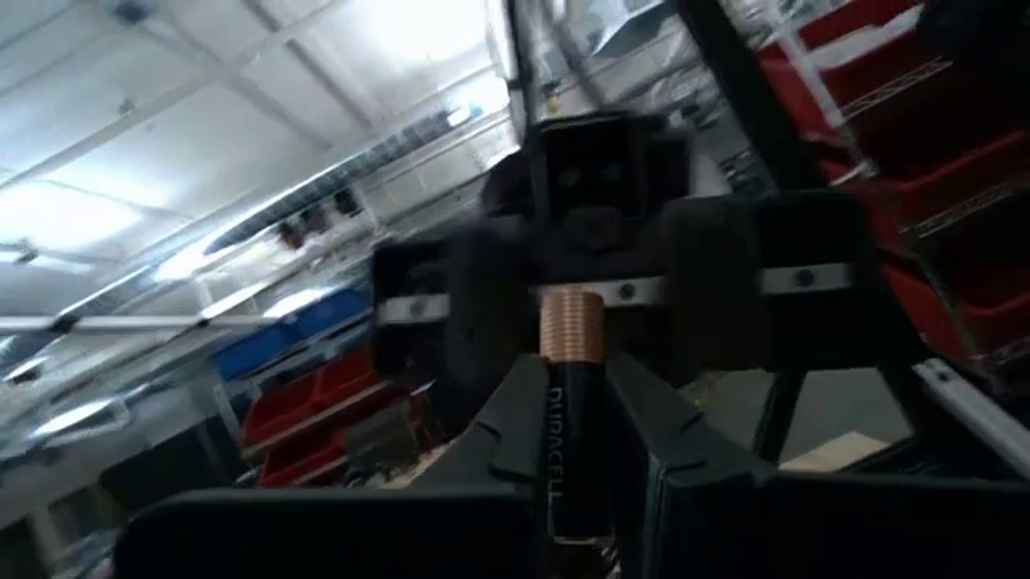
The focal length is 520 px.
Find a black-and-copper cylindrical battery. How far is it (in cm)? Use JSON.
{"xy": [573, 306], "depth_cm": 10.9}
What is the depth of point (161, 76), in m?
2.636
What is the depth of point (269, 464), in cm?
335.3
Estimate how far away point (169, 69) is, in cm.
262.0
